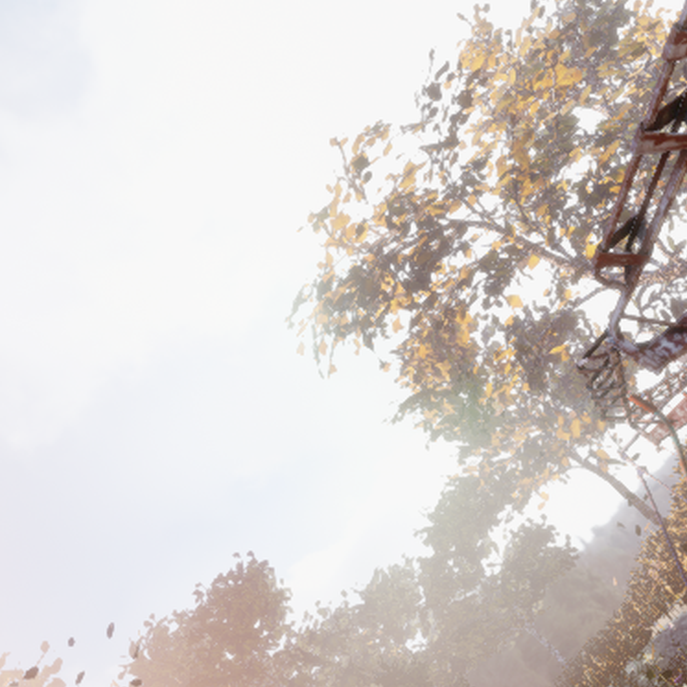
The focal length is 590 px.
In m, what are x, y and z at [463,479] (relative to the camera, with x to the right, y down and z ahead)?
(11.17, 12.91, 55.37)

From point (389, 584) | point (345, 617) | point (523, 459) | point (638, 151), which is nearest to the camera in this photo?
point (638, 151)

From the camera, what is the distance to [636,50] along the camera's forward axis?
2905 cm

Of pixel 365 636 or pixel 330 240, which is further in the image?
pixel 365 636

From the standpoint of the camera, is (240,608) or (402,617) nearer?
(240,608)

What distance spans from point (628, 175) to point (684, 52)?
411mm

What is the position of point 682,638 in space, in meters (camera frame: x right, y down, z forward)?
(13.41, 11.73, 23.45)

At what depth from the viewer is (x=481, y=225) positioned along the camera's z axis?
3483 centimetres

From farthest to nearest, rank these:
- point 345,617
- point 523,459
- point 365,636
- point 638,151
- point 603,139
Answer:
point 365,636
point 345,617
point 523,459
point 603,139
point 638,151

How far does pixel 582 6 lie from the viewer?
138 ft

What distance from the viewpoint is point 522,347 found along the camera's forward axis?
107ft

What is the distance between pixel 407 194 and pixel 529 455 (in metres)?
29.1

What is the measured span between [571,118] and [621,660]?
98.0 ft

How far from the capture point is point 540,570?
53630 mm

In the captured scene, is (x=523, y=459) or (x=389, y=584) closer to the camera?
(x=523, y=459)

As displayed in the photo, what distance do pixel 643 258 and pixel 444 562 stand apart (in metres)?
58.3

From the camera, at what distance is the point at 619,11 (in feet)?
143

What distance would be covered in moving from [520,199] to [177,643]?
64.0 meters

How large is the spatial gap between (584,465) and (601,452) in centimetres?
2372

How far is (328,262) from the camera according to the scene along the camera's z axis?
29.8 metres

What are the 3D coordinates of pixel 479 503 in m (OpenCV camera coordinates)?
(13.84, 16.48, 60.14)

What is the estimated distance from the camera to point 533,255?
34.5 metres

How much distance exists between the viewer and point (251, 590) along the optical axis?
5264 centimetres
